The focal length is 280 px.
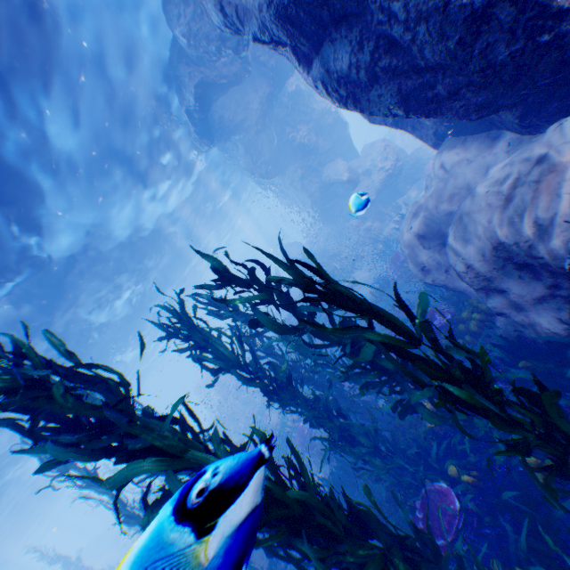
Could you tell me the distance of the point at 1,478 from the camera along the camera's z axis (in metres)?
17.9

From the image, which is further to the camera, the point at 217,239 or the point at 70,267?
the point at 217,239

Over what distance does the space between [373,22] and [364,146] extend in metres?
20.7

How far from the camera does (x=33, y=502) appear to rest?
27.6 metres

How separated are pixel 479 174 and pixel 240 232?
5055 centimetres

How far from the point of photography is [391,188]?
18.6 m

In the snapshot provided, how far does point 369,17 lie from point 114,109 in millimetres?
9671

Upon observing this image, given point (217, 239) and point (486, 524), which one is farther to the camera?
point (217, 239)

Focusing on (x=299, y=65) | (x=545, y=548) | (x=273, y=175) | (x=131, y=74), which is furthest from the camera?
(x=273, y=175)

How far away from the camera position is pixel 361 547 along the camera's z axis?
8.93ft

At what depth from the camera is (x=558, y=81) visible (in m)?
3.40

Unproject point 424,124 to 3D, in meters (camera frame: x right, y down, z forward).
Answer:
(3.57, -4.12, 7.31)

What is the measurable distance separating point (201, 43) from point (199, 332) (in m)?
9.88

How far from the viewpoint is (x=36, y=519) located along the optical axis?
3284 centimetres

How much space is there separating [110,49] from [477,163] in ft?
34.3

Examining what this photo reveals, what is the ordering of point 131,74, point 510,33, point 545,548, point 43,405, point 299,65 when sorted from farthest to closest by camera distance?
point 131,74 > point 299,65 > point 545,548 > point 510,33 > point 43,405

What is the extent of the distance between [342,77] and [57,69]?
763 centimetres

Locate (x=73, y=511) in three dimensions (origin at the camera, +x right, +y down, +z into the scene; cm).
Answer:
(-4333, 4643, 5838)

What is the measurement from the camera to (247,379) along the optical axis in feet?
17.7

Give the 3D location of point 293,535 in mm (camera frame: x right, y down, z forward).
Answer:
(80, 2385, 2711)

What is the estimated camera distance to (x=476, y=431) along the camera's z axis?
5.39 metres

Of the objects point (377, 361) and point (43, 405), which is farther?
point (377, 361)

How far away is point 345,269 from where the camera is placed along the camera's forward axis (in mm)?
18281
